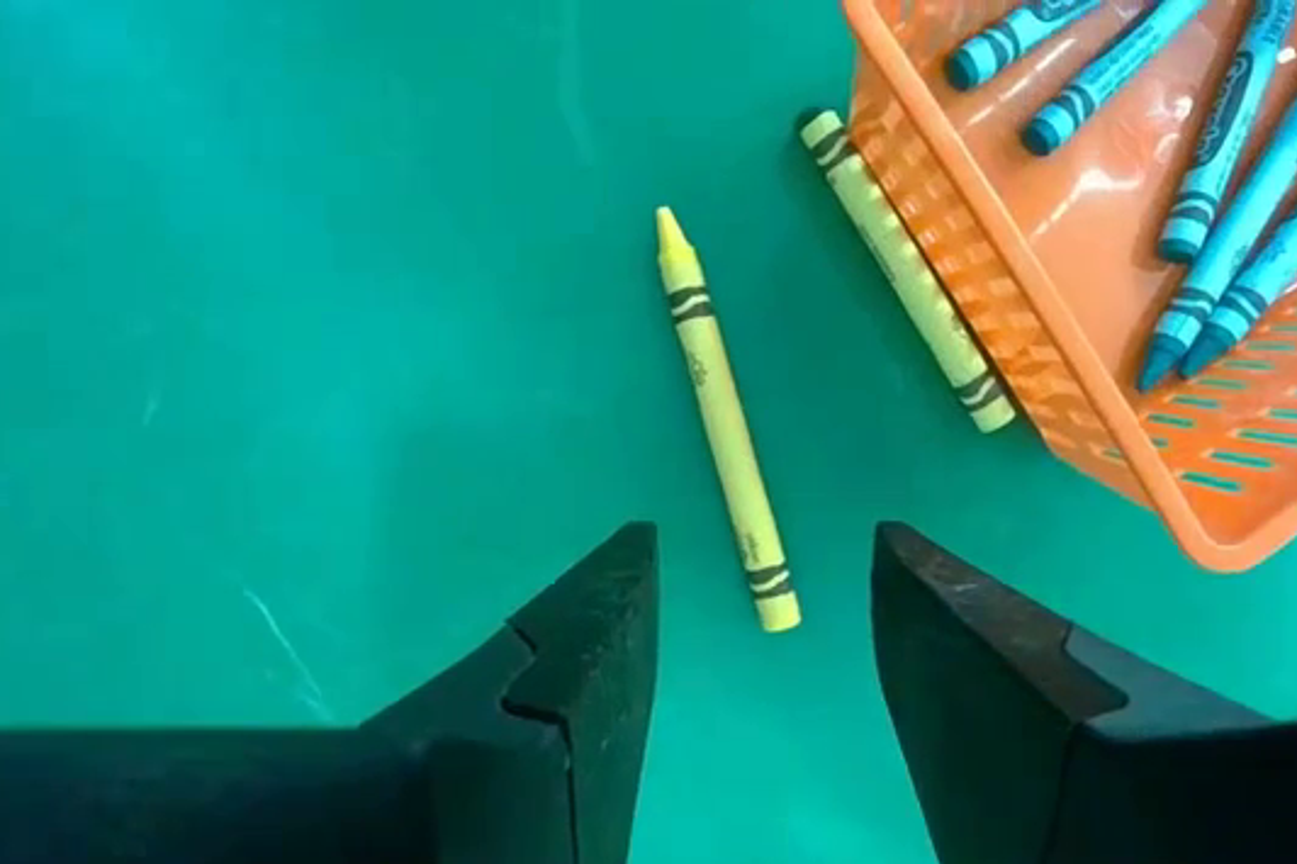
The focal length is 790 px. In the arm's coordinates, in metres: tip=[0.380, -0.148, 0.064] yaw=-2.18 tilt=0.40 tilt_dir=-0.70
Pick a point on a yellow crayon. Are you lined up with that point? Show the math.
Yellow crayon: at (762, 551)
Spot straight below the gripper: (744, 532)
Offset right in the image: about 0.004 m
Offset up in the image: about -0.004 m
Image right, in the arm's axes = (cos(yaw), sin(yaw)) = (cos(-2.18), sin(-2.18)) = (-0.572, -0.820)
Image up, in the arm's axes = (-sin(yaw), cos(yaw)) = (0.820, -0.572)
Move = offset right * image right + offset up * image up = 0.004 * (-0.572, -0.820) + (-0.004) * (0.820, -0.572) = (-0.006, -0.001) m
Target = tip + move = (0.380, -0.148) + (-0.006, -0.001) = (0.374, -0.149) m
Length of the move = sqrt((-0.006)^2 + (-0.001)^2) = 0.006 m
Lined up (within 0.02 m)? 0.006 < 0.02, so yes
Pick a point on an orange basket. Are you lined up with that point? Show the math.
Orange basket: at (1242, 449)
Spot straight below the gripper: (744, 532)
Offset right in the image: about 0.089 m
Offset up in the image: about 0.017 m
Image right, in the arm's axes = (cos(yaw), sin(yaw)) = (cos(-2.18), sin(-2.18)) = (-0.572, -0.820)
Image up, in the arm's axes = (-sin(yaw), cos(yaw)) = (0.820, -0.572)
Move = offset right * image right + offset up * image up = 0.089 * (-0.572, -0.820) + 0.017 * (0.820, -0.572) = (-0.037, -0.083) m
Target = tip + move = (0.380, -0.148) + (-0.037, -0.083) = (0.343, -0.231) m
Length of the move = sqrt((-0.037)^2 + (-0.083)^2) = 0.091 m
Lined up (within 0.02 m)? 0.091 >= 0.02, so no
